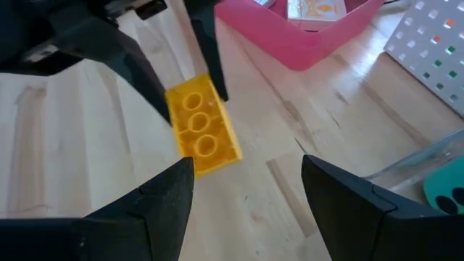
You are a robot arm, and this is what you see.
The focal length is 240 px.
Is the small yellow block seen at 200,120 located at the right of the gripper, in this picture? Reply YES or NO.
NO
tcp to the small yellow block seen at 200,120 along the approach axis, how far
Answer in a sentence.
Only counting the approach direction, the small yellow block seen at 200,120 is forward of the fingertip plane by 0.040 metres.
